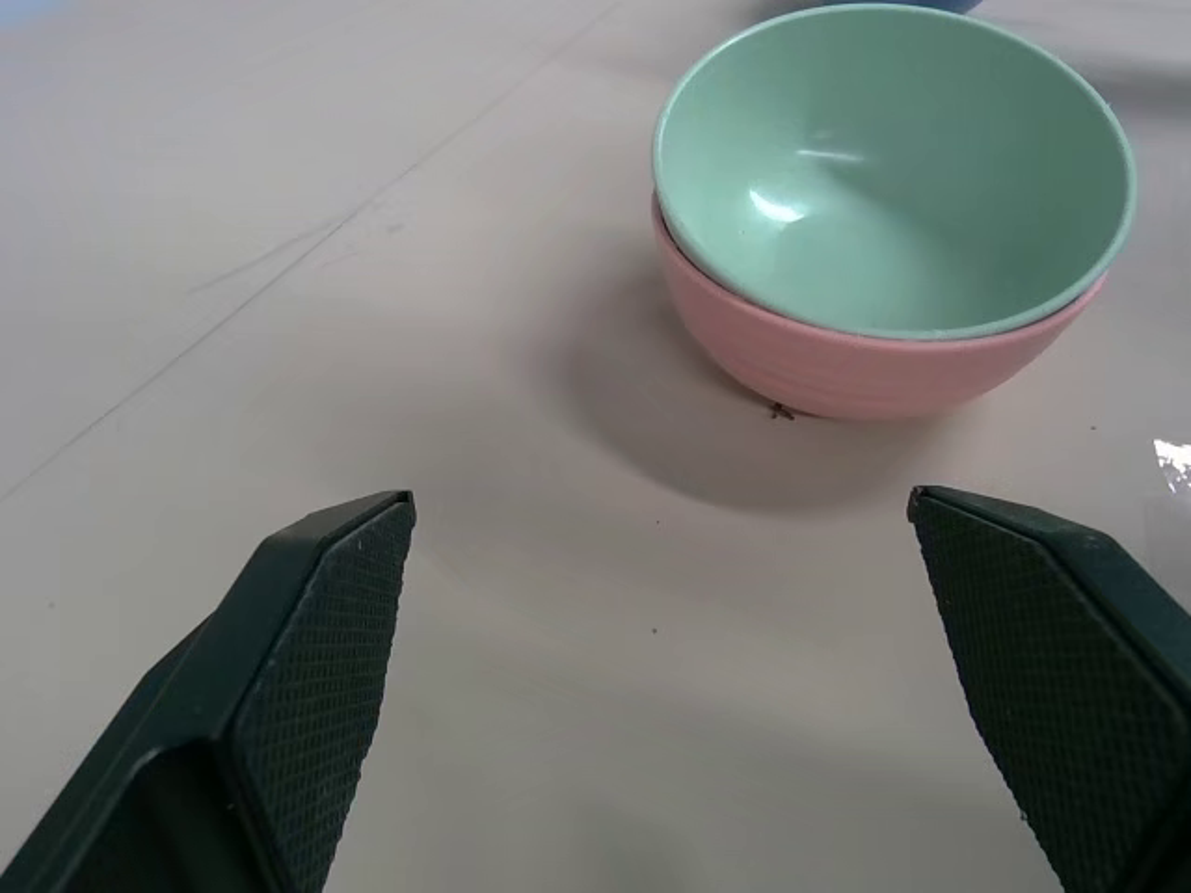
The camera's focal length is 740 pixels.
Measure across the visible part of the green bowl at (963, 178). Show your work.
Physical size ~ 12.7 cm
Endpoints: (654, 149), (1133, 194)
Apparent size = sqrt((1133 - 654)**2 + (194 - 149)**2) = 481 px
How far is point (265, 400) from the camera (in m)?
0.259
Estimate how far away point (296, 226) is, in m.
0.331
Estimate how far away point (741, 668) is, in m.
0.184
